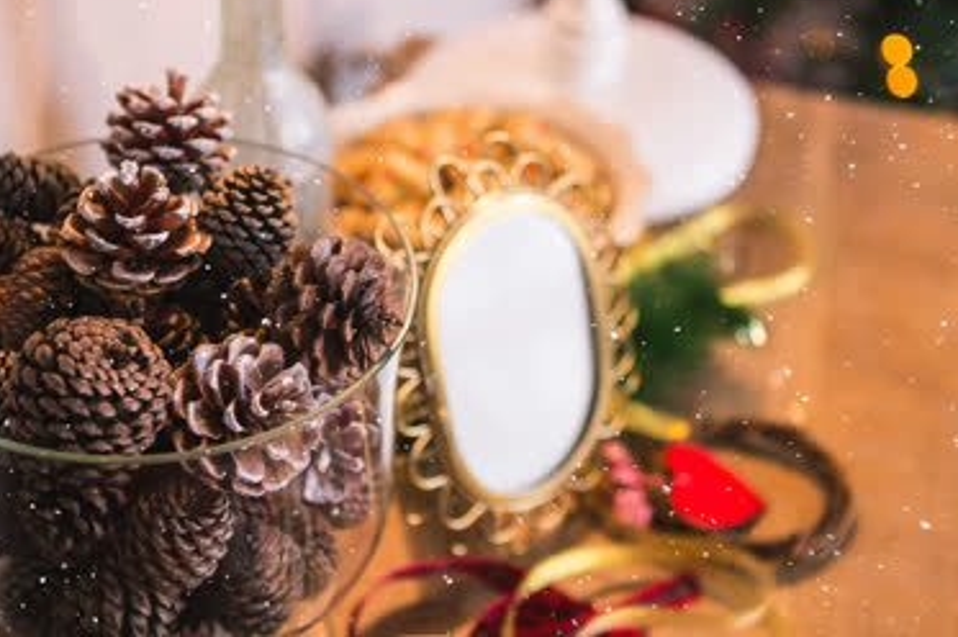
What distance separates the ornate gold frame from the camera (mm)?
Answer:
661 mm
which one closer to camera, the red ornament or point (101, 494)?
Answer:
point (101, 494)
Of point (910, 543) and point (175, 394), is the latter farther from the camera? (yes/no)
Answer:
no
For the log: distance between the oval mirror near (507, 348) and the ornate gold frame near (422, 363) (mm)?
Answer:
38 mm
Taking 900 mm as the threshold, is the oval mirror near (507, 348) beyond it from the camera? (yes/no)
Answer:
no
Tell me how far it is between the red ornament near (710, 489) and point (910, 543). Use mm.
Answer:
75 mm
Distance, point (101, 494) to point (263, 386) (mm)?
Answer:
53 mm
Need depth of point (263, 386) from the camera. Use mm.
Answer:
550 mm
